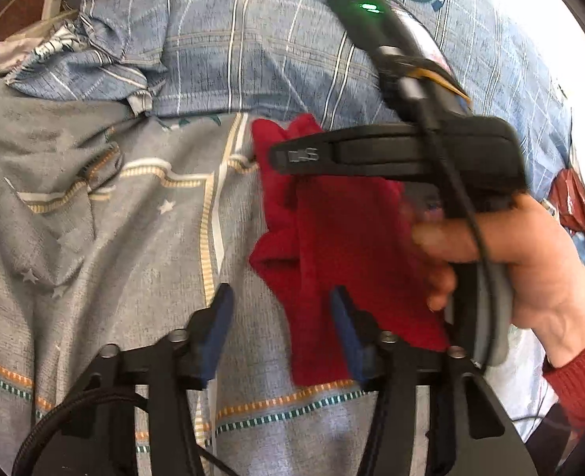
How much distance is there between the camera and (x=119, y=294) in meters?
0.122

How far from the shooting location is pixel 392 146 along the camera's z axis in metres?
0.081

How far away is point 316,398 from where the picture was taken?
0.389 ft

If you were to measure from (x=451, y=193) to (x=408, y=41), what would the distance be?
69 millimetres

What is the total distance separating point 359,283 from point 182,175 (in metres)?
0.170

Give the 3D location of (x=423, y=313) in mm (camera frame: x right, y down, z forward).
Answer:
(85, 48, 135)

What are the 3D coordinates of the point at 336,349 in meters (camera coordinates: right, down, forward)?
(0.026, 0.064, 0.129)

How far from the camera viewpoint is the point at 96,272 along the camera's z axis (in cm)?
11.0

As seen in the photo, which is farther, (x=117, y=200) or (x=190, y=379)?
(x=117, y=200)

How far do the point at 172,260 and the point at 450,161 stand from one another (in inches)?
6.27

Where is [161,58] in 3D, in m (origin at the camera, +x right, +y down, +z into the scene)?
(-0.170, -0.237, 0.219)

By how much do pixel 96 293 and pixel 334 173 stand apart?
0.147m

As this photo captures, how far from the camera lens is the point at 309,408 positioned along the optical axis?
0.375ft

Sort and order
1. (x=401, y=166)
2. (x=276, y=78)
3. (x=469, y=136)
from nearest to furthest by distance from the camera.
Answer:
1. (x=469, y=136)
2. (x=401, y=166)
3. (x=276, y=78)

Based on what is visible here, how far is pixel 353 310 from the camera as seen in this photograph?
100 mm

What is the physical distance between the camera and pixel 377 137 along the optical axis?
0.271ft

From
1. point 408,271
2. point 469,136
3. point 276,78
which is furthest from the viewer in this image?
point 276,78

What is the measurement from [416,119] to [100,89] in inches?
12.55

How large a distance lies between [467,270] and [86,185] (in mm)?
293

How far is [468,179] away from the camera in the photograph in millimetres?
67

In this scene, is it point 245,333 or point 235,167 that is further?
point 235,167

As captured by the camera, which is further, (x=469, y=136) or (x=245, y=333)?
(x=245, y=333)

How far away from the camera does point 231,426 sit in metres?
0.098
